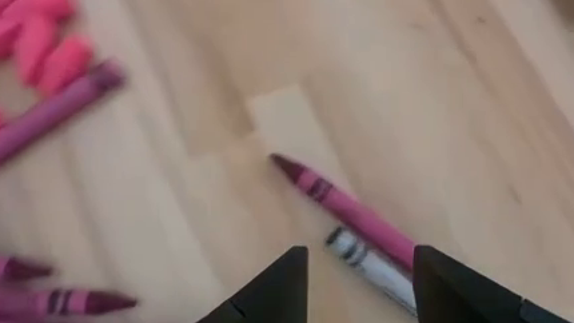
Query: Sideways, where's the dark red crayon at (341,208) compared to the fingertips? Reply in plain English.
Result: Approximately 6 mm to the left.
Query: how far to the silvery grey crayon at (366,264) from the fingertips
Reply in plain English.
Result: The gap is 47 mm.
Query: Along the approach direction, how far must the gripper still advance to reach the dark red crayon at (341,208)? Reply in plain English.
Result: 46 mm forward.
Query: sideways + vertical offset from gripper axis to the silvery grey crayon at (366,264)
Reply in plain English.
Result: Shift 4 mm to the right and 25 mm down.
